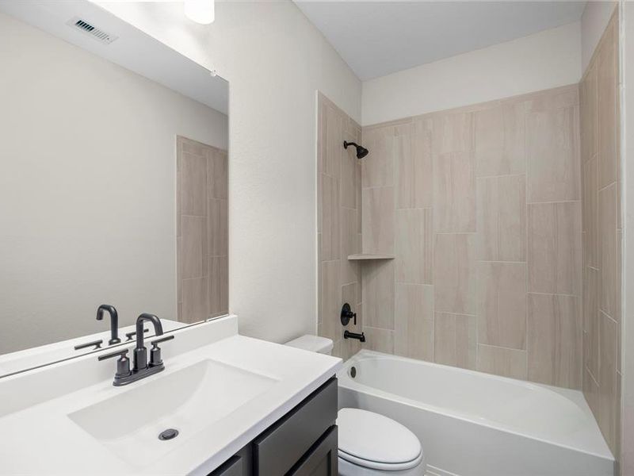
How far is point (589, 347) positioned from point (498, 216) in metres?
0.89

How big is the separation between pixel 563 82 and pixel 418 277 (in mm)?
1540

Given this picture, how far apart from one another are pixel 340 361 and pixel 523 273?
1.67 m

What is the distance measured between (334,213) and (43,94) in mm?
1636

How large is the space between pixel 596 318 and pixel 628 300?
47 centimetres

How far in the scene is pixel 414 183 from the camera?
245cm

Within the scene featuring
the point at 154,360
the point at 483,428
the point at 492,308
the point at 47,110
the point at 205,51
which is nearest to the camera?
the point at 47,110

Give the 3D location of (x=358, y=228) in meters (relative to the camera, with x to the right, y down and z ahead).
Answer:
(0.33, -0.07, 2.58)

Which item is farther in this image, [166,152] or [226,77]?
[226,77]

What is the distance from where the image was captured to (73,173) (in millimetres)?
837

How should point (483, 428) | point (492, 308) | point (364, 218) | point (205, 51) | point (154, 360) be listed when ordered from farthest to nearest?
point (364, 218)
point (492, 308)
point (483, 428)
point (205, 51)
point (154, 360)

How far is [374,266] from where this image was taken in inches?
102

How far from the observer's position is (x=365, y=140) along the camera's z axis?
2.65 metres

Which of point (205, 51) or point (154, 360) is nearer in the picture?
point (154, 360)

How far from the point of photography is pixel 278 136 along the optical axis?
1638mm

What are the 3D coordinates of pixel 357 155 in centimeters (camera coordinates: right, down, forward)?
(32, -65, 252)

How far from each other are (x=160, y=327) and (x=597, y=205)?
2.04 m

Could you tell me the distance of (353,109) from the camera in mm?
2535

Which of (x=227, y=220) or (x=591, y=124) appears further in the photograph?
(x=591, y=124)

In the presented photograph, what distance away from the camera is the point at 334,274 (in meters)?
2.17

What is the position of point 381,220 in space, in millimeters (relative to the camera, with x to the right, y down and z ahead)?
(518, -143, 2568)

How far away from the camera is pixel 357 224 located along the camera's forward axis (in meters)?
2.56

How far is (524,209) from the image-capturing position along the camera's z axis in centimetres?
210
